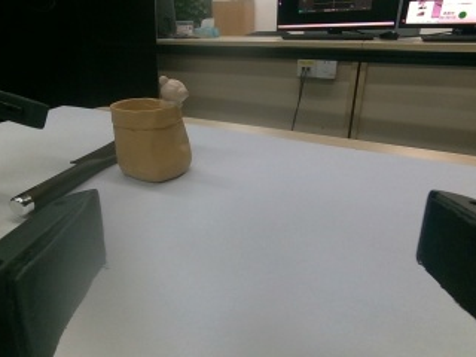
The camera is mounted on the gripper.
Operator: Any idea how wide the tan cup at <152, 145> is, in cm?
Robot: 7 centimeters.
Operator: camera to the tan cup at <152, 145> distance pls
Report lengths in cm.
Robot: 33 centimeters.
